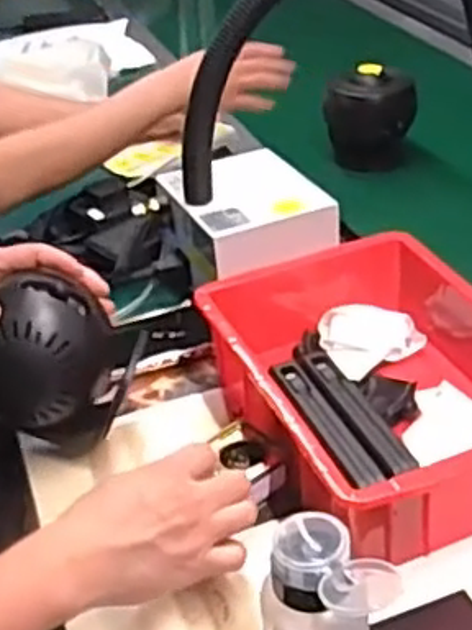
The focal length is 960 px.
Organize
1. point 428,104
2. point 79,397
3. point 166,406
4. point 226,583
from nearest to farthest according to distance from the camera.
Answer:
point 226,583, point 79,397, point 166,406, point 428,104

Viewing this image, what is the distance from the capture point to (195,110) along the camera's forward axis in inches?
33.32

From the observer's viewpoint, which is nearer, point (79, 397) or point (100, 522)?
point (100, 522)

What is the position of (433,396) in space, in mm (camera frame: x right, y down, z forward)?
(160, 65, 767)

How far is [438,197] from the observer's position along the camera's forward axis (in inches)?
53.86

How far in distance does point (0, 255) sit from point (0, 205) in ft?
1.04

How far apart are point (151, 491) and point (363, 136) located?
2.274 ft

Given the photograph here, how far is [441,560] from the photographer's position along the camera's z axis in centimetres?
63.5

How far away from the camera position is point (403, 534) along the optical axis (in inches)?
24.69

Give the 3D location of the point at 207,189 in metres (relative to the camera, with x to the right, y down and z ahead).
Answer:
(-0.026, -0.115, 0.878)

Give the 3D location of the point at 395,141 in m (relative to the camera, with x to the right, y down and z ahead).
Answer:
(0.196, -0.212, 1.161)

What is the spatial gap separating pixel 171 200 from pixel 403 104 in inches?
14.13

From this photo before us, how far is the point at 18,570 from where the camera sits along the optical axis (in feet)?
1.78

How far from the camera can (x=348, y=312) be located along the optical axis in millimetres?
832

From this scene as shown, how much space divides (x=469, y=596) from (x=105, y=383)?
1.003 feet

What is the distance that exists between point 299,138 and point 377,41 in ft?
0.64

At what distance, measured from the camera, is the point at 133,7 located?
6.920 feet

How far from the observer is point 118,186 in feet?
3.52

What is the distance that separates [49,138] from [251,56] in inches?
9.95

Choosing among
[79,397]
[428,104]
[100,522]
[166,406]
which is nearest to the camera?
[100,522]

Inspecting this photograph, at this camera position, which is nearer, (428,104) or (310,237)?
(310,237)

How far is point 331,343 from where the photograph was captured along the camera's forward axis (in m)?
0.81

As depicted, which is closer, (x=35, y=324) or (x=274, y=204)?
(x=35, y=324)
